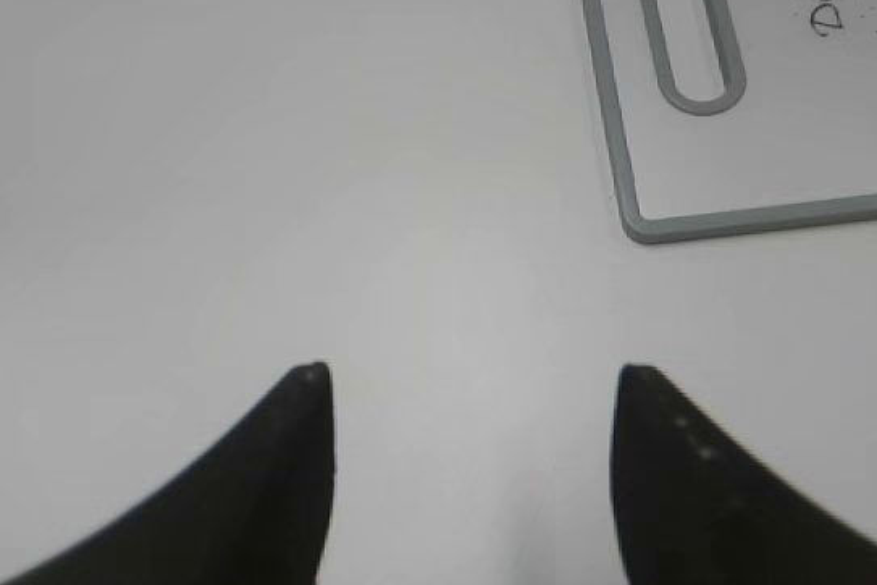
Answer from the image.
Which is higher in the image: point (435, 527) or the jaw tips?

the jaw tips

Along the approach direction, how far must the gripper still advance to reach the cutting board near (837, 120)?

25.2 cm

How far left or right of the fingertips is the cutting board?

16.8 cm to the right

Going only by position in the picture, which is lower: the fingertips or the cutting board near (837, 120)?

the fingertips

